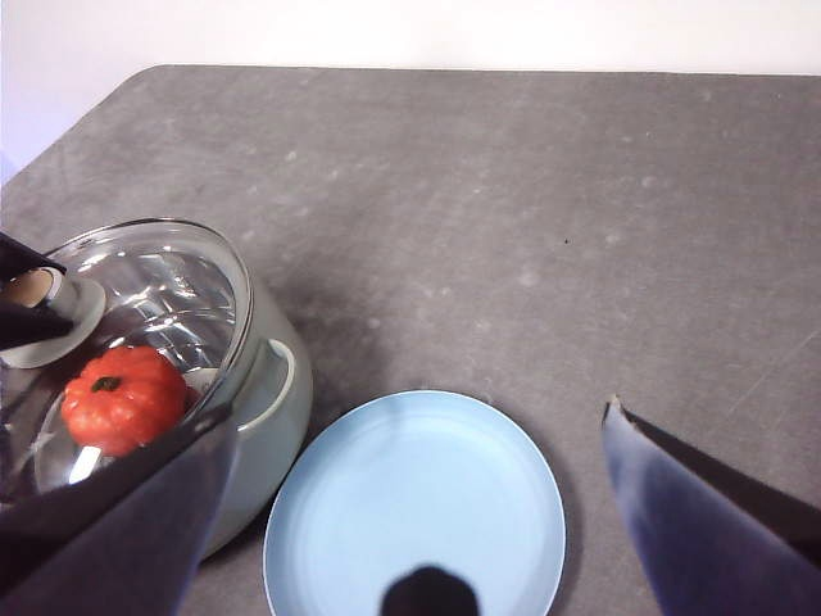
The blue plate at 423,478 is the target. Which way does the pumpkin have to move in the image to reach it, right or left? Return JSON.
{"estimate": "right"}
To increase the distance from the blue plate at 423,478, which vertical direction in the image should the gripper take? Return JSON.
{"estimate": "up"}
